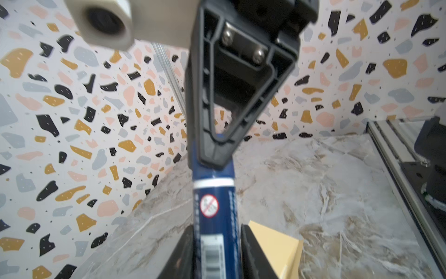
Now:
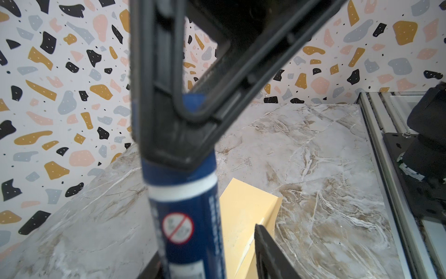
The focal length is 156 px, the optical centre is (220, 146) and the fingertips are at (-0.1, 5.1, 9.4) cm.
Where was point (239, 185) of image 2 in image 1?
[257, 228]
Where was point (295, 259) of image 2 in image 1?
out of view
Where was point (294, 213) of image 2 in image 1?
[318, 258]
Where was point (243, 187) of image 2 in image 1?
[261, 230]
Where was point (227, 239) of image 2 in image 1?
out of view
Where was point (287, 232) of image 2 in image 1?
out of view
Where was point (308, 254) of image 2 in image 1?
out of view
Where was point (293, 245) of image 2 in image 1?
out of view
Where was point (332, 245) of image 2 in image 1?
out of view
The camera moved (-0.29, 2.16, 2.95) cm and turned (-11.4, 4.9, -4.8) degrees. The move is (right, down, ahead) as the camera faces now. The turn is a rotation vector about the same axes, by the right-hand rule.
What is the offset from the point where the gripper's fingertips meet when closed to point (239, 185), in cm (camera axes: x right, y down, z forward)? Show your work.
Match in image 1: (257, 228)
Lens distortion: small
Without the rotation = (257, 228) rotated by (11.4, -4.9, 4.8) degrees = (236, 193)
Disparity in y = 193 - 185 = 8 px, too small to triangulate
Depth ≈ 35.8 cm
Right of the camera ≈ 4.4 cm
Down from the camera ≈ 8.2 cm
From the fingertips = (right, down, depth) - fingertips = (4.4, 8.2, 35.8) - (-0.1, 5.1, 9.4) = (4.5, 3.1, 26.4) cm
If I closed now, would that point be between the fingertips? no
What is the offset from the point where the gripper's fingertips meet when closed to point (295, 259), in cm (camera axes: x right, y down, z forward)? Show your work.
Match in image 1: out of view, so can't triangulate
Depth ≈ 24.2 cm
Right of the camera ≈ 11.8 cm
Down from the camera ≈ 16.2 cm
From the fingertips = (right, down, depth) - fingertips = (11.8, 16.2, 24.2) - (-0.1, 5.1, 9.4) = (11.9, 11.1, 14.8) cm
If I closed now, would that point be between the fingertips? no
